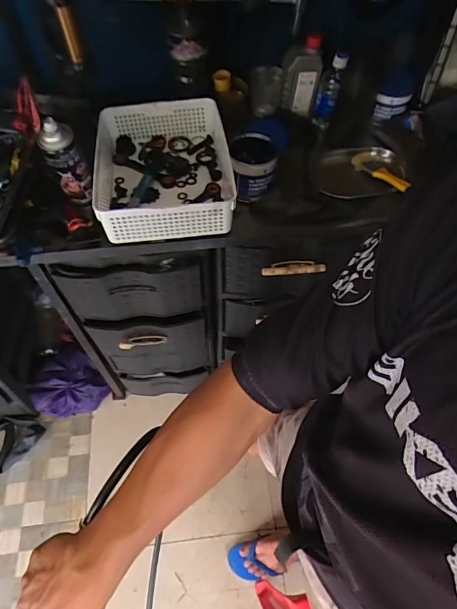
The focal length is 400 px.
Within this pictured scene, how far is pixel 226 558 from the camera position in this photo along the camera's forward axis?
1244mm

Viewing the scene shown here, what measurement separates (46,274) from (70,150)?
0.262m

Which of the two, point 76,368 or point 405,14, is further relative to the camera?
point 76,368

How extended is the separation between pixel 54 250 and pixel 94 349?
459 millimetres

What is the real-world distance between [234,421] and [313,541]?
225 mm

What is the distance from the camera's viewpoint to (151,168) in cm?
83.8

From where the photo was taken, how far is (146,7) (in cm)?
74.0

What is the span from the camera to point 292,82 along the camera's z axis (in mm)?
875

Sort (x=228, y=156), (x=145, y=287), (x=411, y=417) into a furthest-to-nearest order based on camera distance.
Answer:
(x=145, y=287) > (x=228, y=156) > (x=411, y=417)

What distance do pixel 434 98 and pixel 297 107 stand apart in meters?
0.311

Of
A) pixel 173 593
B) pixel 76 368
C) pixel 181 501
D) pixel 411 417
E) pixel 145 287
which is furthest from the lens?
pixel 76 368

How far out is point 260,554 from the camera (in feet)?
3.989

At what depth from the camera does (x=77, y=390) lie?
1.386 m

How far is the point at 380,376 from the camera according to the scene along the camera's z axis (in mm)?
311

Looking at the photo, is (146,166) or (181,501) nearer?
(181,501)

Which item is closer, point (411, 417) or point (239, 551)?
point (411, 417)

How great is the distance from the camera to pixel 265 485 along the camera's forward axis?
1344 millimetres

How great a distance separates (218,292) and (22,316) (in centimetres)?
83.7

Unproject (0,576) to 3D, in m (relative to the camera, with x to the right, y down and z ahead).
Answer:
(-0.690, 0.824, 1.213)

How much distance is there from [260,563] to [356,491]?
3.398ft

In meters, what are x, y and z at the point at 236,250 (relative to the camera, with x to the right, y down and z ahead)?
(0.016, -0.112, 0.832)

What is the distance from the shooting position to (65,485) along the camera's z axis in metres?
1.342

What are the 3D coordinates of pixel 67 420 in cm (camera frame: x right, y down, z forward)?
(-58.3, 41.8, 144.4)
